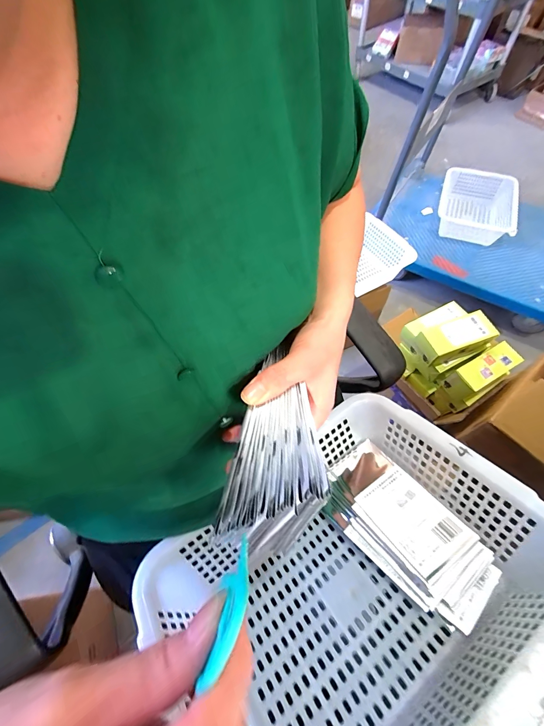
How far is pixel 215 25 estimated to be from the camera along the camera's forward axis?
5.93 inches

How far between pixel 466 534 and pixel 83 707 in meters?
0.34

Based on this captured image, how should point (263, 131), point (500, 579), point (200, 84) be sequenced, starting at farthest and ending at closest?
point (500, 579)
point (263, 131)
point (200, 84)

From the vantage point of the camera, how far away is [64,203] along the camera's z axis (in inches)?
5.31

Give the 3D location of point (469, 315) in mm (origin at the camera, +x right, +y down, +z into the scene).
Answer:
(480, -115, 781)

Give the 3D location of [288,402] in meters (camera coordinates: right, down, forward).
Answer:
(0.012, 0.029, 0.234)

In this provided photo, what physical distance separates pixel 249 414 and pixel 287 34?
223mm

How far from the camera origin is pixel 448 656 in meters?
0.30

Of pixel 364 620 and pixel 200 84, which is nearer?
pixel 200 84

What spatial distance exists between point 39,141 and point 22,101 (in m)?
0.01

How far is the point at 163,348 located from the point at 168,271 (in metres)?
0.04

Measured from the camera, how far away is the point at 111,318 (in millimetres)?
167

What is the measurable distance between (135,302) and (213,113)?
104mm

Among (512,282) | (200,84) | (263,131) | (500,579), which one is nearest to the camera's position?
(200,84)

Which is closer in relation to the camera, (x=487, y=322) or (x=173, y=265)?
(x=173, y=265)

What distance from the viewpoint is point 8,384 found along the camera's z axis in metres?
0.16

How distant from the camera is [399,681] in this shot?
0.972 feet

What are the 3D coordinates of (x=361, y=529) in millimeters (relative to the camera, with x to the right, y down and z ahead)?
(104, 193, 374)

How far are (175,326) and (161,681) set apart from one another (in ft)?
0.51

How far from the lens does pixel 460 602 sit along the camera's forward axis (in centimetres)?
31.7

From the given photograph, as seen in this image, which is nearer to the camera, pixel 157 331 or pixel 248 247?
pixel 157 331

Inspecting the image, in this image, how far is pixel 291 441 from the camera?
8.27 inches

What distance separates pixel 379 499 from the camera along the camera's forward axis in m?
0.37
